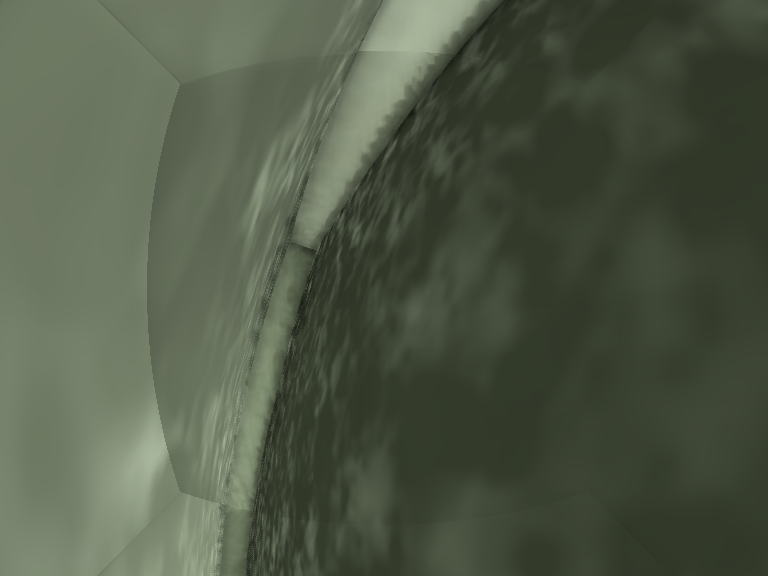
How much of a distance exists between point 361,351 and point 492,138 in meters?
0.184

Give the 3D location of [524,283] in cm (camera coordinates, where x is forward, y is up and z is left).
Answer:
(10.0, 0.2, -5.0)

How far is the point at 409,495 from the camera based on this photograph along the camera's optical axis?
116 millimetres

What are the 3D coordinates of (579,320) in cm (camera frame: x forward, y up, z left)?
(7.4, -0.9, -5.6)

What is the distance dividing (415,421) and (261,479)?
884 millimetres

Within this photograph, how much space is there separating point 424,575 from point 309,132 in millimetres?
290

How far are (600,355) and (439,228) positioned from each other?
0.130 meters

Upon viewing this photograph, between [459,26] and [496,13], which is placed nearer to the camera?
[496,13]

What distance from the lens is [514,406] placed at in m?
0.086

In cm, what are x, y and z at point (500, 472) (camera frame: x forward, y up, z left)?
(7.9, -5.9, -3.7)

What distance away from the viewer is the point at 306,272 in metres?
1.025

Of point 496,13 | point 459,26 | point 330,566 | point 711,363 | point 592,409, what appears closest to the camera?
point 711,363

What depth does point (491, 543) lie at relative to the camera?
2.65 inches

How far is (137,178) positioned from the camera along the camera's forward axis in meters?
0.027

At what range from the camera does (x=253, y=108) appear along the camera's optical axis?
6.1cm

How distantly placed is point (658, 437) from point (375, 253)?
27.4cm

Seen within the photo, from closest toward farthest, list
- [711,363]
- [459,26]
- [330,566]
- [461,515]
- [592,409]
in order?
[711,363], [592,409], [461,515], [330,566], [459,26]

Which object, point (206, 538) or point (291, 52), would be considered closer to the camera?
point (291, 52)

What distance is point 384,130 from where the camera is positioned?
1.378 feet

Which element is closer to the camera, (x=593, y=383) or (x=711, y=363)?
(x=711, y=363)

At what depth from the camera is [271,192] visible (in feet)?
0.510

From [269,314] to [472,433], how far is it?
95.2 cm

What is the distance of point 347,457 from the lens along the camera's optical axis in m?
0.198
